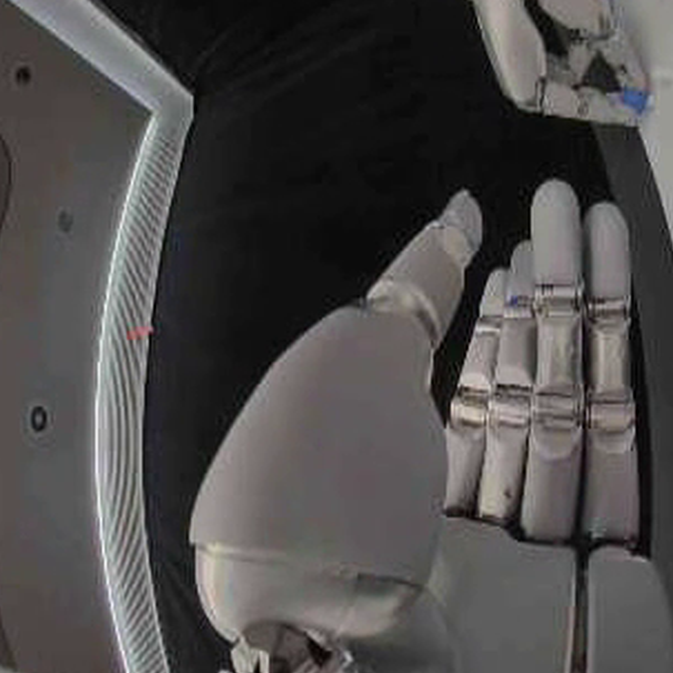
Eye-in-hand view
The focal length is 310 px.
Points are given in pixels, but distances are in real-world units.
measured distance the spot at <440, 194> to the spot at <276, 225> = 53.8 cm.
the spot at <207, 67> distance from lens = 147.1 cm.
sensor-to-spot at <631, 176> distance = 20.6 cm.
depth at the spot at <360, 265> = 77.9 cm.
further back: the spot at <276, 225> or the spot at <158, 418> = The spot at <158, 418>.
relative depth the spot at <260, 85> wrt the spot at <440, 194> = 57.2 cm.
